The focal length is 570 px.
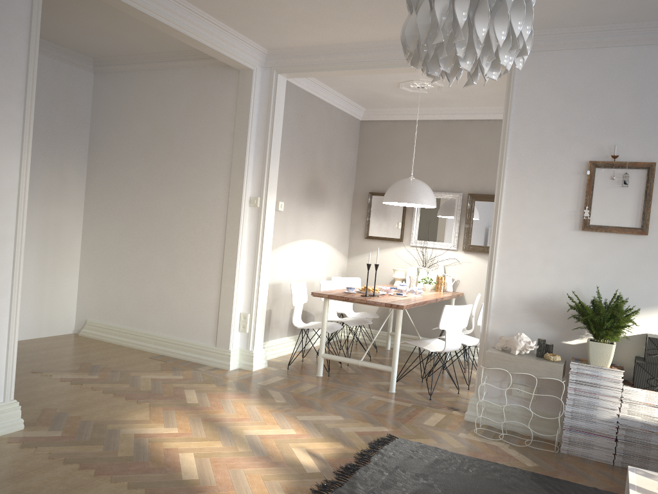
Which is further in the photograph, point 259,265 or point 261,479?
point 259,265

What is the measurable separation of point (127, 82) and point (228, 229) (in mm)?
1922

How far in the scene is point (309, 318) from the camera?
6.26m

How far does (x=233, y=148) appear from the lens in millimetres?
4999

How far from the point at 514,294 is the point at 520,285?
8 centimetres

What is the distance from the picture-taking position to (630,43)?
3.72m

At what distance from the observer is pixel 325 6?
383 centimetres

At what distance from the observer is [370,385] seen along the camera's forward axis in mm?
4898

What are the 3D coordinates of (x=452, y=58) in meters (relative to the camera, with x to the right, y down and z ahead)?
(0.33, -0.53, 1.52)

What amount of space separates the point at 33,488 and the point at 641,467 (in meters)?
3.36

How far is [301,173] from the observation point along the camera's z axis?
5.80 m

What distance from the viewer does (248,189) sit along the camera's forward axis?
5019mm

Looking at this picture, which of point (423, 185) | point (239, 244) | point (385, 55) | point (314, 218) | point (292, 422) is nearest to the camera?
point (292, 422)

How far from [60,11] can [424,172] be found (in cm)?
395

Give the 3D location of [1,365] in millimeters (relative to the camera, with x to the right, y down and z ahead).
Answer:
(-1801, 602, 3134)

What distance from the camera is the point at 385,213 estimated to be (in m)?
6.77

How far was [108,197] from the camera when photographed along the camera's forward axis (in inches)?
225

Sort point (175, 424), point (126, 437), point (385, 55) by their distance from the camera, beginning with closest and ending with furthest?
point (126, 437) → point (175, 424) → point (385, 55)

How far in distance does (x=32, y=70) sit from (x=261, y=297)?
8.58 feet

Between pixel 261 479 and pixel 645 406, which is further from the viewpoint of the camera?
pixel 645 406

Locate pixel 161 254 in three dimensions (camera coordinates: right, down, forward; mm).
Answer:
(-1580, -15, 5378)

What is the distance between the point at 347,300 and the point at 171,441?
1.99 m
